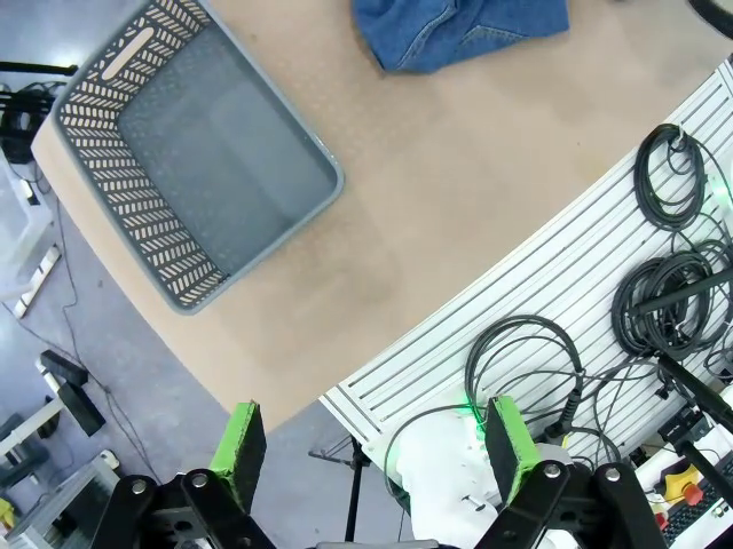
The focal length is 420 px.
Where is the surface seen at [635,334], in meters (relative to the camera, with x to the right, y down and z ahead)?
(0.477, 0.104, 0.615)

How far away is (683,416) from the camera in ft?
2.08

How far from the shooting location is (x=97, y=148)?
16.22 inches

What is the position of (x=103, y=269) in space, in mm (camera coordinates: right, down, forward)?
(-1068, -26, 1468)

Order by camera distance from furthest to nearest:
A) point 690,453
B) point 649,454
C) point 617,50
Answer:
point 649,454
point 690,453
point 617,50

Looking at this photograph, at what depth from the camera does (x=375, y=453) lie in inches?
27.95

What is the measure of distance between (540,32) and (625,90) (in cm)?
14.3

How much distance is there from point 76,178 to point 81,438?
1.86m

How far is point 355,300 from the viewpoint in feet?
1.68

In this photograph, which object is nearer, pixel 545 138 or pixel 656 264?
pixel 545 138

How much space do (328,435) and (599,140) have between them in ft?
4.75

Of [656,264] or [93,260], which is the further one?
[93,260]

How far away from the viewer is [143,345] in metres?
1.53

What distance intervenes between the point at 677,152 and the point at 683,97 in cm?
17.3

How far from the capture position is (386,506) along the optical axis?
1663mm

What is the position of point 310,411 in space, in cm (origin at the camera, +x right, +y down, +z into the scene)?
(-20.6, 52.7, 154.3)

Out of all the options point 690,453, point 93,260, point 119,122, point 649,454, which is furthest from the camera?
point 93,260

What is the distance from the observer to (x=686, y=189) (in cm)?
57.0

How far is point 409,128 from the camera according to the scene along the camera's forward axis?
1.506 ft

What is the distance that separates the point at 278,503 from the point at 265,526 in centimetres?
19.6

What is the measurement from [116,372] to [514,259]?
1.69m

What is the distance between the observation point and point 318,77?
0.45 meters

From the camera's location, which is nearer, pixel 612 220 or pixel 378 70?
pixel 378 70
